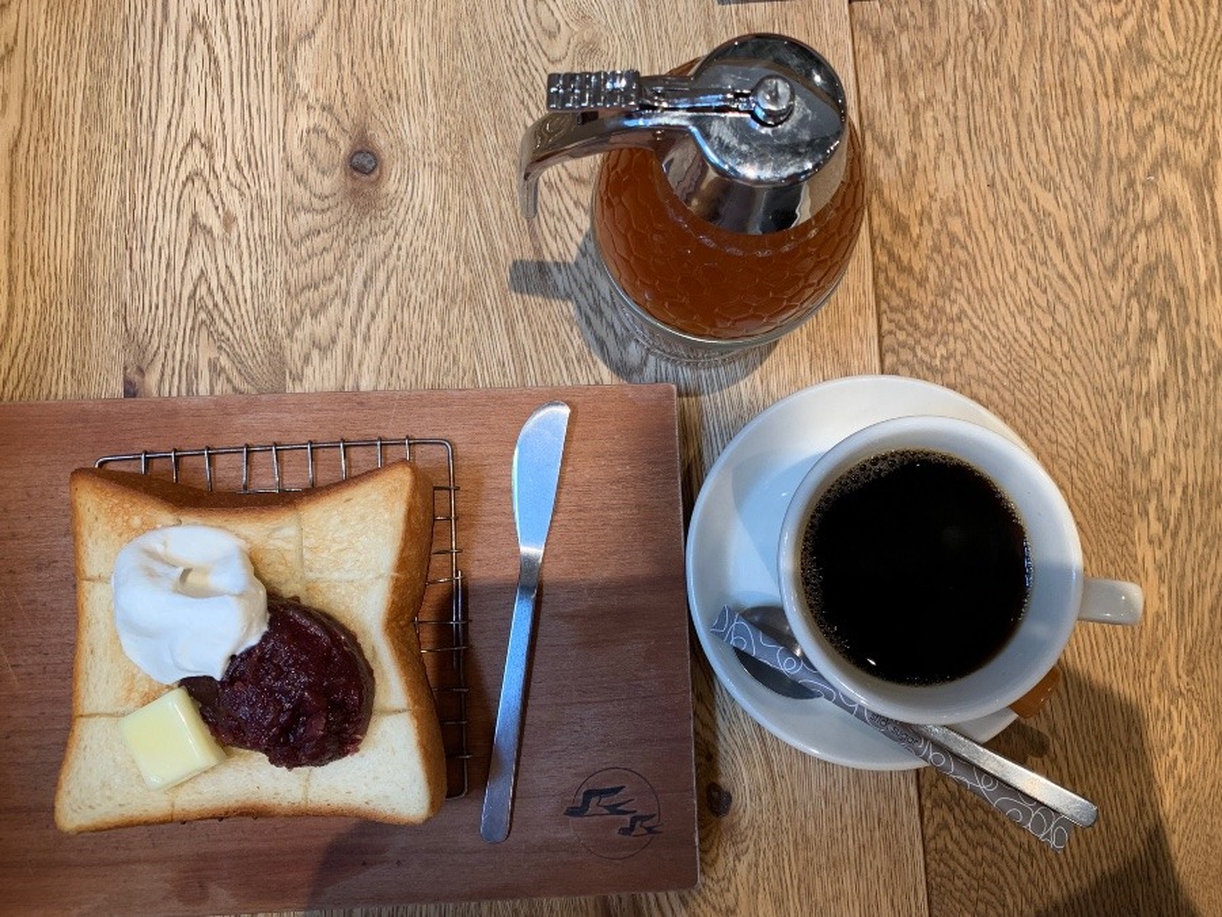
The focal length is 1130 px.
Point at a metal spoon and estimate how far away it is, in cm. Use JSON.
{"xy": [947, 736], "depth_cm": 40.8}
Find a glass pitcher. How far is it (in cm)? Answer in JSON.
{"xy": [713, 190], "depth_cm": 33.6}
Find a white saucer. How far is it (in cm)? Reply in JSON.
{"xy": [755, 540], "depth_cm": 42.6}
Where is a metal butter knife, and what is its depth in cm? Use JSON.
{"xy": [520, 629], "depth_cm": 42.8}
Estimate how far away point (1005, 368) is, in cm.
46.2
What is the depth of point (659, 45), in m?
0.467
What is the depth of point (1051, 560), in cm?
36.2
